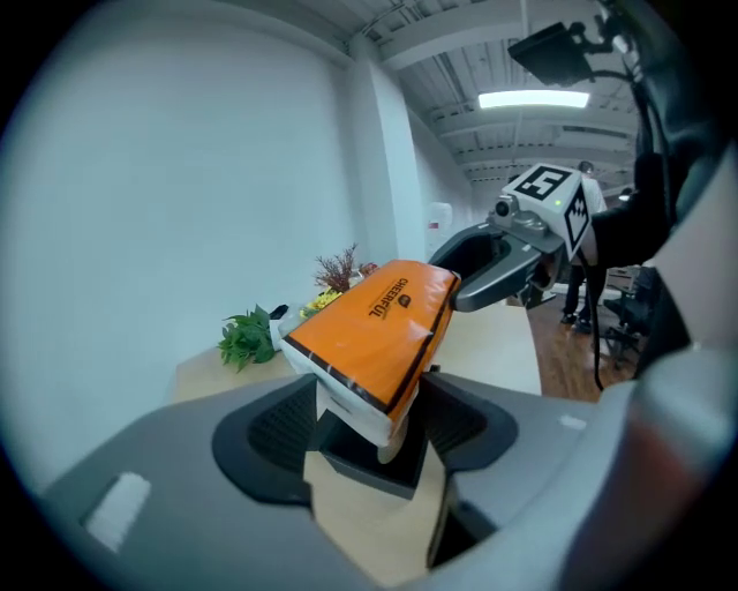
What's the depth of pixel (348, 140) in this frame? 996 millimeters
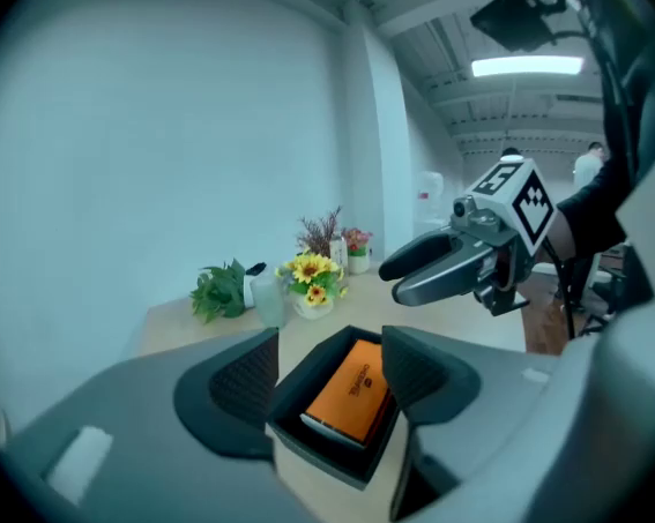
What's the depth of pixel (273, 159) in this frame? 785 millimeters
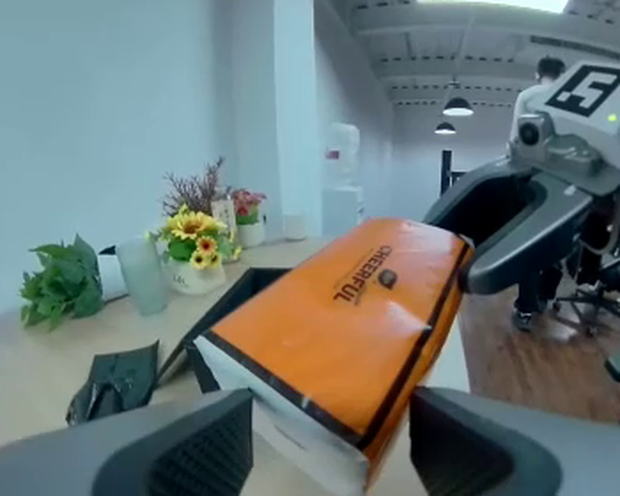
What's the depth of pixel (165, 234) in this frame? 529 millimeters
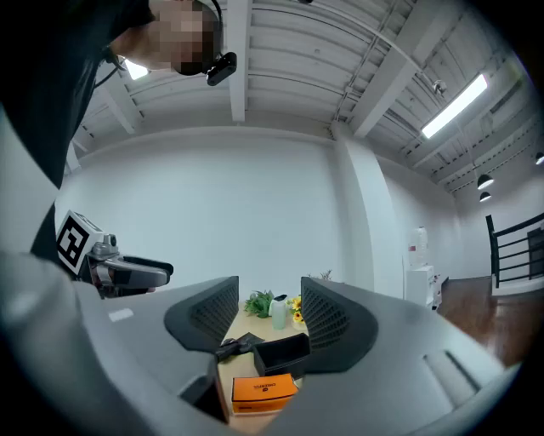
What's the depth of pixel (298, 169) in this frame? 1386 millimeters
